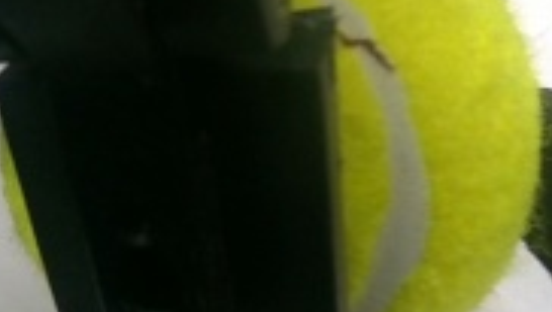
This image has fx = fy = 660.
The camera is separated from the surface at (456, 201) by 6 centimetres.
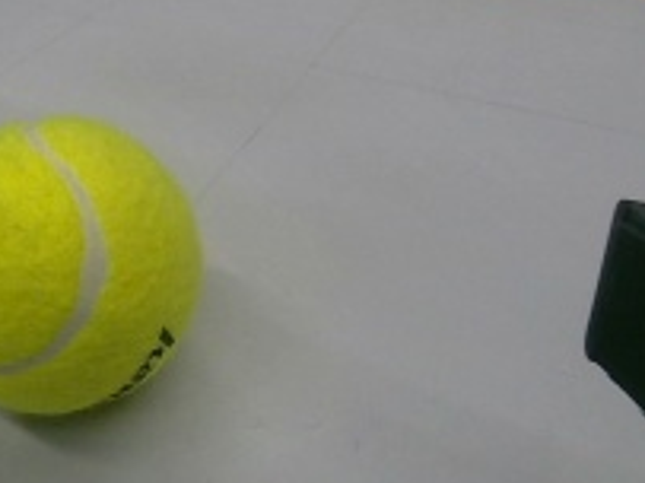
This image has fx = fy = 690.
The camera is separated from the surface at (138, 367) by 14 centimetres.
